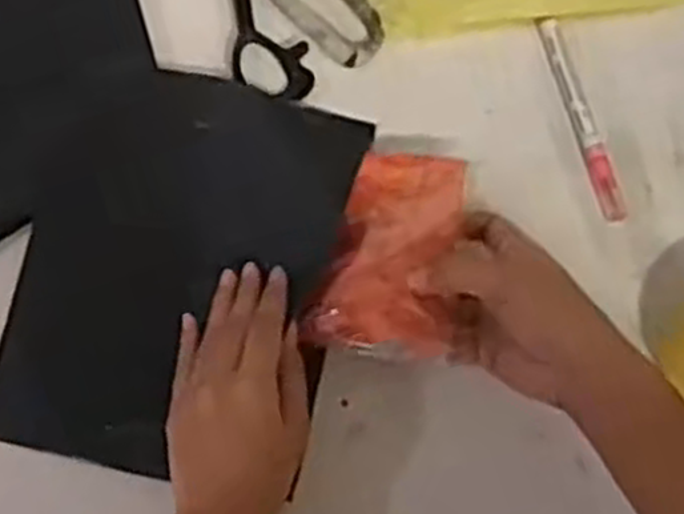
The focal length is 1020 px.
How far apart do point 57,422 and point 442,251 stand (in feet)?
0.785

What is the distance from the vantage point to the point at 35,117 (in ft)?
2.014

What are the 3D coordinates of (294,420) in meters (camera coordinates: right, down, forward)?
(-0.025, 0.085, 0.532)

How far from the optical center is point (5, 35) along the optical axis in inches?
24.69

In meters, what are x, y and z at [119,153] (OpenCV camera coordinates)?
(-0.135, -0.063, 0.612)

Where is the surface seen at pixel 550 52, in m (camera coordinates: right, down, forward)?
(0.127, -0.126, 0.665)

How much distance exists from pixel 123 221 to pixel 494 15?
0.859 ft

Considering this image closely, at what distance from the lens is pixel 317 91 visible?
0.654 meters

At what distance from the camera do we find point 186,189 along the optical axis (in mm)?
607

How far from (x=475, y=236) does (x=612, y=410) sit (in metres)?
0.135

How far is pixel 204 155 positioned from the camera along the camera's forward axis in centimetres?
61.0

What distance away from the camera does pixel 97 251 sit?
598mm

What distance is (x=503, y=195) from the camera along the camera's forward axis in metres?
0.648

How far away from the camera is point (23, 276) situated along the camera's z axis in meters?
0.592

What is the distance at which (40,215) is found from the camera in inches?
23.60

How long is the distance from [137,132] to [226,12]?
0.099 m

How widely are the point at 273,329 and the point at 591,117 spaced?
0.249m

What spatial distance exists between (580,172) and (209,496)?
0.308 meters
